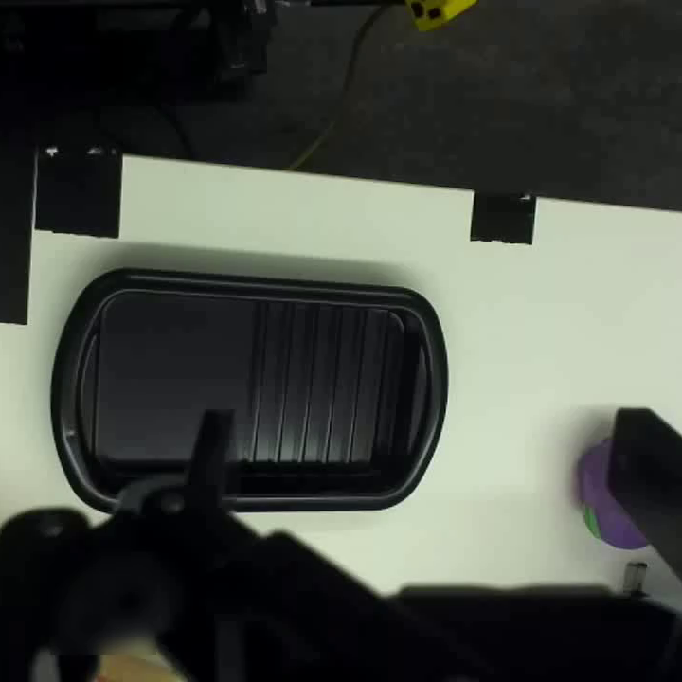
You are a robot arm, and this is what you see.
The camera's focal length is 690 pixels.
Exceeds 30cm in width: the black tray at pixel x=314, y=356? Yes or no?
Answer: no
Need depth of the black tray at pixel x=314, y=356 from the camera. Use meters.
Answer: Around 0.473m.
